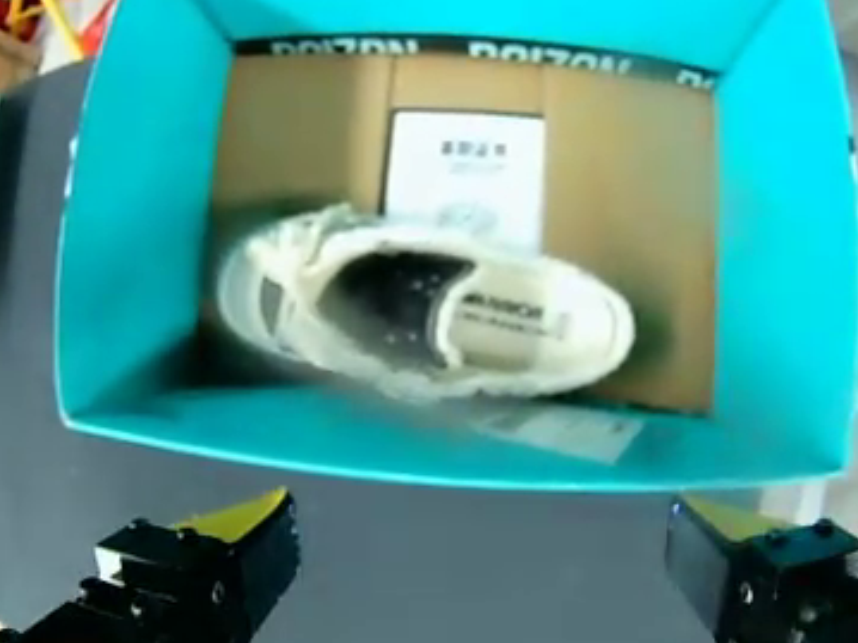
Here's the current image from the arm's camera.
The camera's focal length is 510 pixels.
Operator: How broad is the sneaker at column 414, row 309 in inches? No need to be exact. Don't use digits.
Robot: three inches
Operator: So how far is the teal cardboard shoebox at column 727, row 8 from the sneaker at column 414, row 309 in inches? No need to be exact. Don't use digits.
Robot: eleven inches
